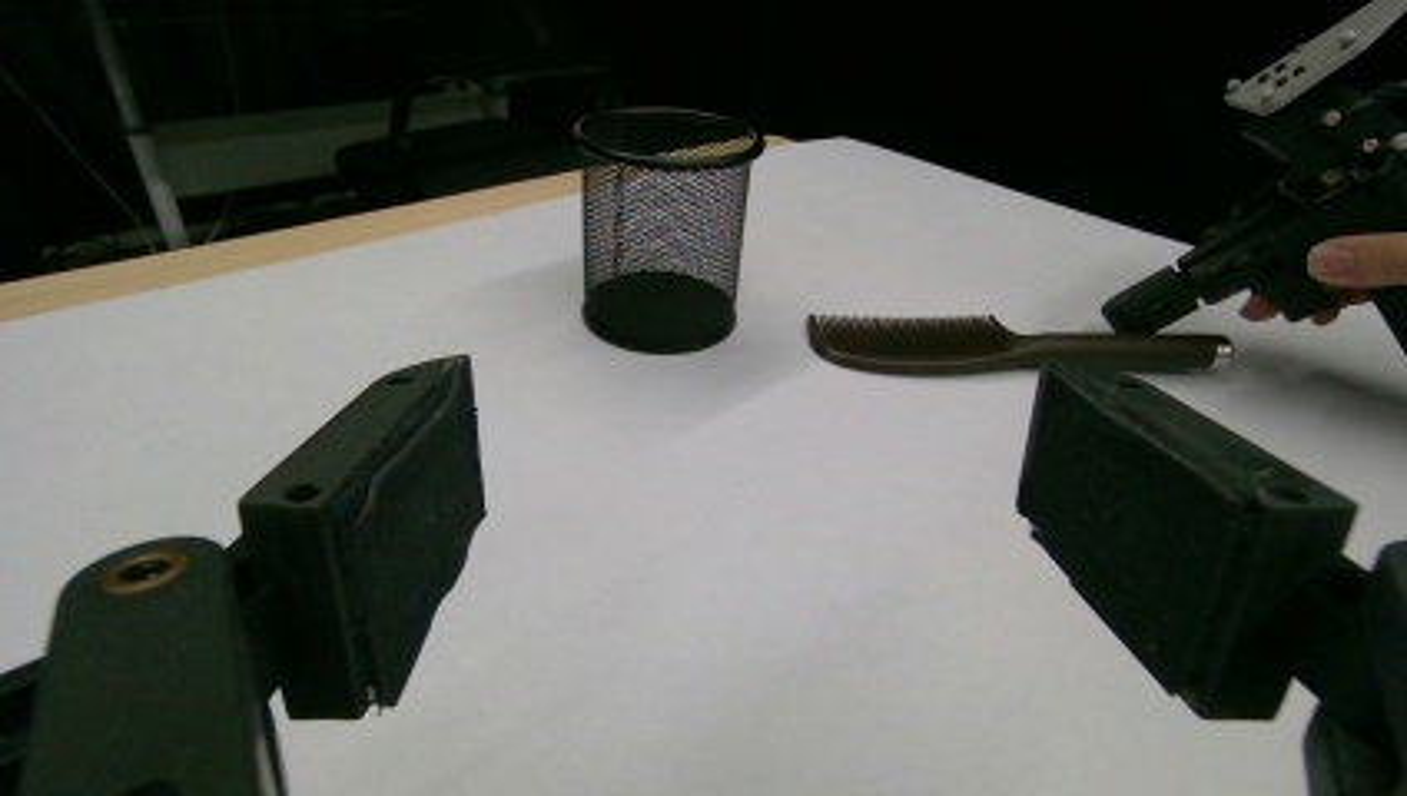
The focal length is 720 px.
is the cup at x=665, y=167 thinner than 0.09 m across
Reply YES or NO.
YES
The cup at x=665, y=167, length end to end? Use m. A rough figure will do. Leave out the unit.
0.13
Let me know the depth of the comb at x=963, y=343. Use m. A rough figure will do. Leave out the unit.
0.37
